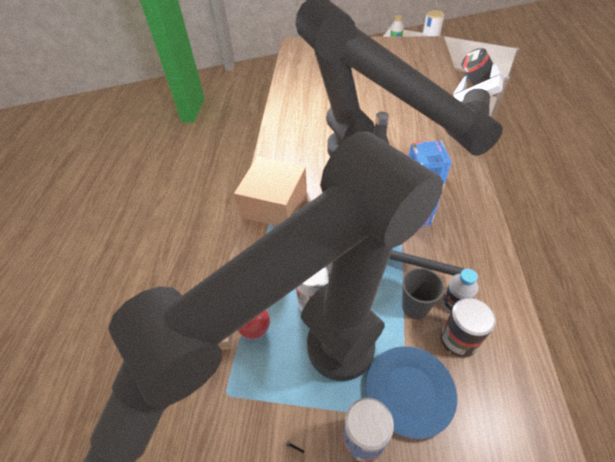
does the can located at x=467, y=327 exceed 10 inches in distance from the camera
yes

Depth to pixel x=572, y=432, please. Answer in inches.
26.5 inches

does the box located at x=271, y=191 exceed 20 inches in distance from the camera
yes

Is it the jar located at x=477, y=65 or pixel x=169, y=408 that's closer to the camera?
the jar located at x=477, y=65

Quick one: depth of pixel x=443, y=412? Answer in inches.
27.2 inches

Measure the straight-line distance from the jar located at x=477, y=65 to the box located at x=271, y=191. Answer in inches.
28.5 inches

Which is farther away in this picture, pixel x=525, y=172 or pixel x=339, y=431?
pixel x=525, y=172

I'm trying to tell which is farther from the camera, pixel x=70, y=406 or pixel x=484, y=125.
pixel x=70, y=406

